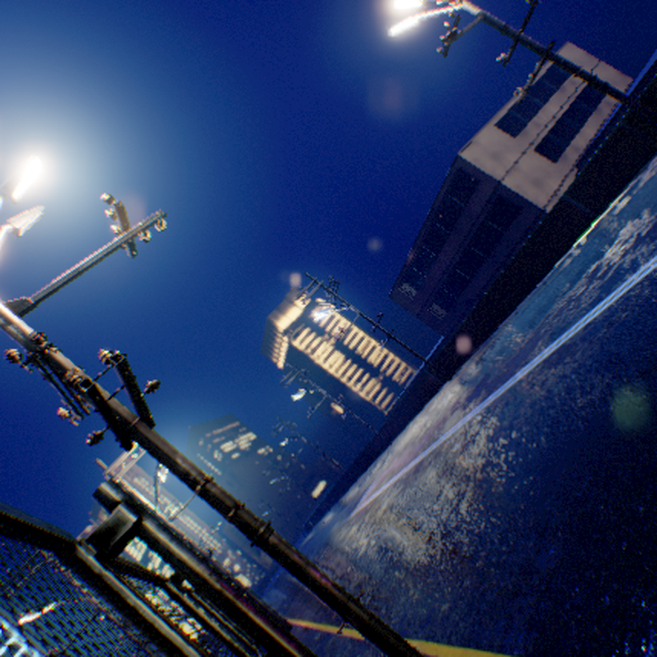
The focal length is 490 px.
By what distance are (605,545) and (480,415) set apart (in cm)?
816

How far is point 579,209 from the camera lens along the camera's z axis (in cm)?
1505

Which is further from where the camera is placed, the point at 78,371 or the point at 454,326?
the point at 454,326

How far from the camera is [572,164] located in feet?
97.6

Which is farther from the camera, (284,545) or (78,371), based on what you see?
(78,371)

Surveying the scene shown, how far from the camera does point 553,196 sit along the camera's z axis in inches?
1102

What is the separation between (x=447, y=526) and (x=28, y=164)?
324 inches

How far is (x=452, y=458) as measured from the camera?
37.2 ft

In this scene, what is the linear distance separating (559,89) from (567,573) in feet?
127

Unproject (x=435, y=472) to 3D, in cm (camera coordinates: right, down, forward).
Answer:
(273, 357, 1219)

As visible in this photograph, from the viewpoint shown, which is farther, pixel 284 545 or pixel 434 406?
pixel 434 406

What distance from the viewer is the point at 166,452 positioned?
5378mm

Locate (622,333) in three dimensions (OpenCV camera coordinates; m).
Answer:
(3.94, 0.06, 6.23)

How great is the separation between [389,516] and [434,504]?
471 cm

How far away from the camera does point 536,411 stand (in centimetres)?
757

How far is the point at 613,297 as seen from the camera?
7.66m

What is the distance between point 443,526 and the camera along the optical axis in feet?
27.3

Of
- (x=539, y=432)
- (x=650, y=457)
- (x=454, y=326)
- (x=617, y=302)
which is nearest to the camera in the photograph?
(x=650, y=457)

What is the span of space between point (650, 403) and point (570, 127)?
118 feet

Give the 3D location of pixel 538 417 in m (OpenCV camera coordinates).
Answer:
(3.23, 1.35, 7.29)

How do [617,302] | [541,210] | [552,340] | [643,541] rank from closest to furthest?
1. [643,541]
2. [617,302]
3. [552,340]
4. [541,210]

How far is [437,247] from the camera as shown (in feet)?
117

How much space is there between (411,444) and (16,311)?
18697mm
